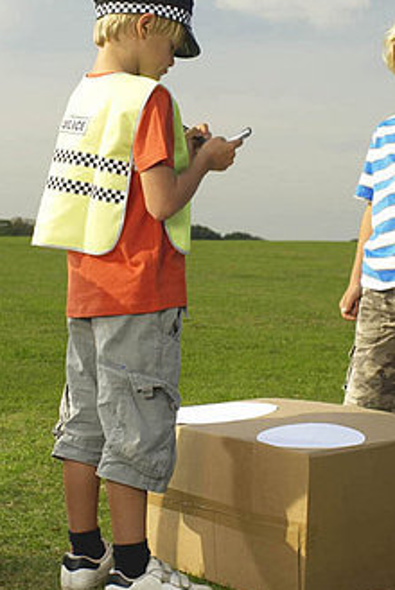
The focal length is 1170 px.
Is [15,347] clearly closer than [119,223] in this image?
No

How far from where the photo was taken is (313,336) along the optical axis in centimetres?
1207

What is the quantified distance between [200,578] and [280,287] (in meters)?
13.7

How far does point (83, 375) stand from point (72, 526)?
0.50m

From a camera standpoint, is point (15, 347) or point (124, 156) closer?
point (124, 156)

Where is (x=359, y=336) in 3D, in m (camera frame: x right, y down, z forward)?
(0.64, 0.16, 4.61)

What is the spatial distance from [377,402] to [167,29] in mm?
1735

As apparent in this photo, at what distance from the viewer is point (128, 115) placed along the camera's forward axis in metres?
3.56

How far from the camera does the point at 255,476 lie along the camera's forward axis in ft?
12.1

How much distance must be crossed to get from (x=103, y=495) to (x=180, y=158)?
6.91 feet

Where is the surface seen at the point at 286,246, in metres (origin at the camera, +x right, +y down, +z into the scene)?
(2.07, -1.13, 27.22)

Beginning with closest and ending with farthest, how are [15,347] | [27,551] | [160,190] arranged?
[160,190], [27,551], [15,347]

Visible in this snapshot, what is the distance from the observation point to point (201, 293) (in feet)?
54.2

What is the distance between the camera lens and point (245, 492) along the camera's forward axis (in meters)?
3.73

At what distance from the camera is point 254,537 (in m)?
3.73

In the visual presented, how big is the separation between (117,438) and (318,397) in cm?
483

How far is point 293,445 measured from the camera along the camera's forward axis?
364 centimetres

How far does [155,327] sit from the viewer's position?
3601 millimetres

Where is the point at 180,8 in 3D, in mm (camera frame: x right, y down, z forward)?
(-55, -925, 3713)

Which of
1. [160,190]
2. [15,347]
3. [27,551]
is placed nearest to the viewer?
[160,190]

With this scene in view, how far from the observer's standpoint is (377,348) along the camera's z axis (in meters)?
4.53

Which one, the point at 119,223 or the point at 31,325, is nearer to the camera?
the point at 119,223

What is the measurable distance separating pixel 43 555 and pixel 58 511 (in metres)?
0.59
